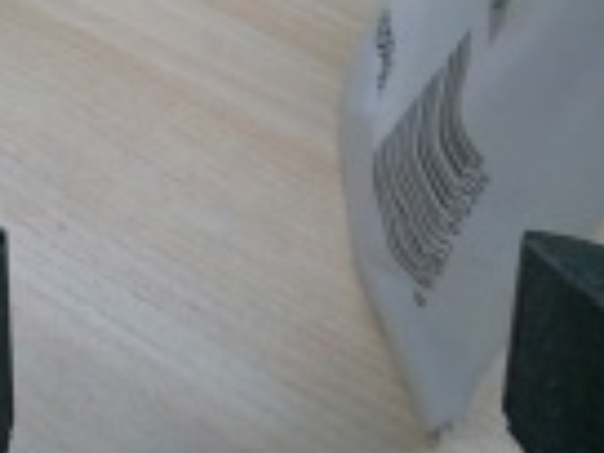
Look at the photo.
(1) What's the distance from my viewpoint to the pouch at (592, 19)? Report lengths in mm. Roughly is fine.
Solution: about 97 millimetres
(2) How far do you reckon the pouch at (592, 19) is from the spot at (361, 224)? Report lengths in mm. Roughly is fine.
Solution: about 68 millimetres
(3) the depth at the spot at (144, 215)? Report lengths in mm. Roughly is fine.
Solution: about 161 millimetres
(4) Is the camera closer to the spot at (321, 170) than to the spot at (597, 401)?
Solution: no
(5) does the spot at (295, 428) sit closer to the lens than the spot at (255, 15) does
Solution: yes
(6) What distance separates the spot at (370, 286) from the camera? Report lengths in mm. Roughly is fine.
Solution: about 156 millimetres
